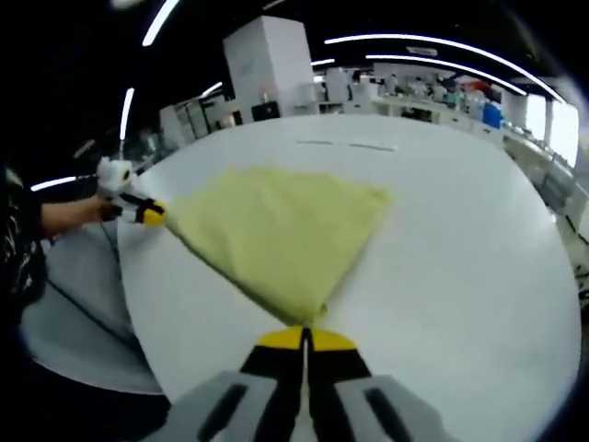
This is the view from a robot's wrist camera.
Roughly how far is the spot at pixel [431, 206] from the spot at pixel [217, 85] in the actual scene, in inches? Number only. 230.7
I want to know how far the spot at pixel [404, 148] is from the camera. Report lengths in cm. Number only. 37.9
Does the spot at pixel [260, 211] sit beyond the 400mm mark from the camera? no
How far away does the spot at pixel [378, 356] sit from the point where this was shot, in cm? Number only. 11.0
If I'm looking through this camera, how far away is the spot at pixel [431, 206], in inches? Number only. 8.4
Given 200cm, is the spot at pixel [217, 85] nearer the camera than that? no
